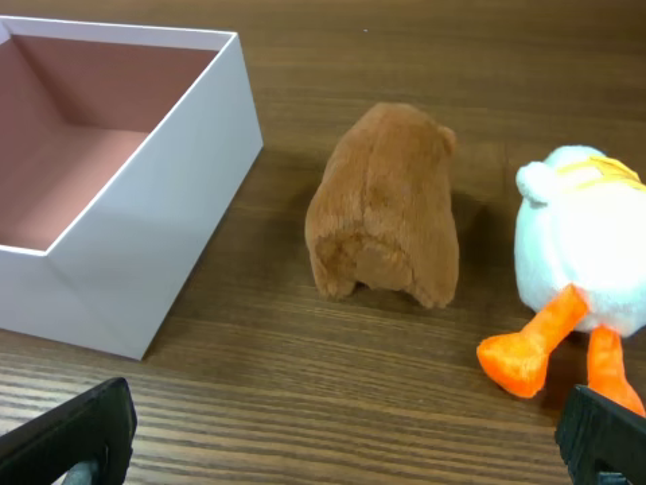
> Copying the photo's arrangement of the brown plush and the plush duck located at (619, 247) onto a shelf, which side would the brown plush occupy, left or right?
A: left
B: right
A
> Someone sees this photo directly on a screen. Which half, right or left, should they look at to find the plush duck?
A: right
B: left
A
